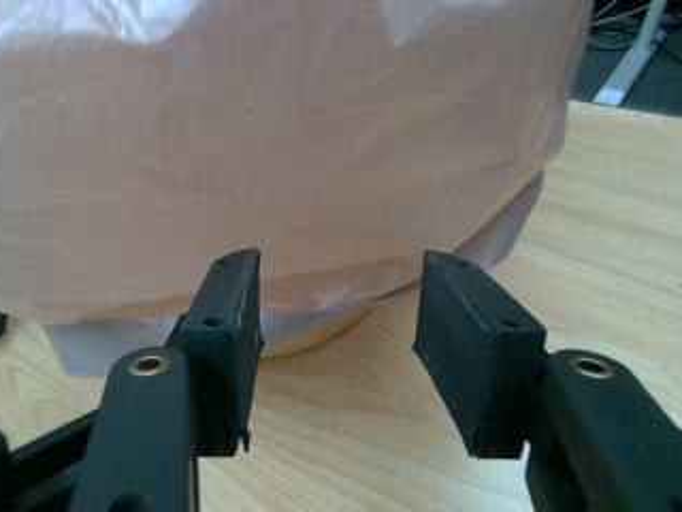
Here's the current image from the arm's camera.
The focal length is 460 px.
Prompt: Distance from pixel 461,139 to pixel 489,242, in centimeters? Roughly is fine. Digits only.
Response: 7

Prompt: Is it pixel 299,301 or pixel 489,242 that's closer to the camera?
Response: pixel 299,301

Prompt: how far away is pixel 465,293 from the camera in this shot
Measure in centimeters. Roughly is fine. Digits only.
Response: 9

